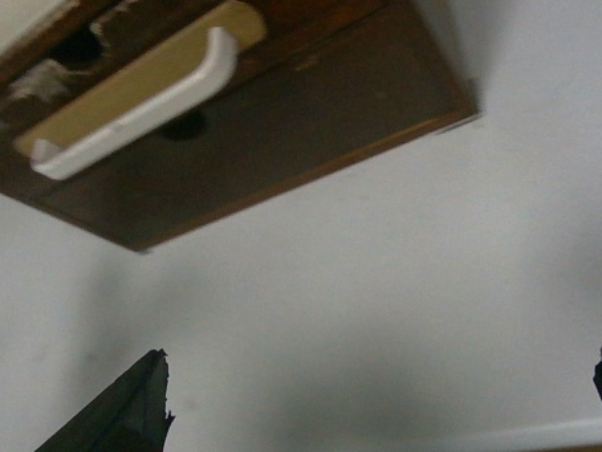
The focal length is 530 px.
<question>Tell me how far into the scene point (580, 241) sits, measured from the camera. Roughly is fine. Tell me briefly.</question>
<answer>From the viewpoint of this photo, point (580, 241) is 302 mm away.</answer>
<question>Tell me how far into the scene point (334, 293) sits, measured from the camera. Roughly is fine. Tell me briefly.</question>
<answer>From the viewpoint of this photo, point (334, 293) is 385 mm away.</answer>
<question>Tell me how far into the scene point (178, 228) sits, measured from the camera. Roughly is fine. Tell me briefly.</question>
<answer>From the viewpoint of this photo, point (178, 228) is 497 mm away.</answer>
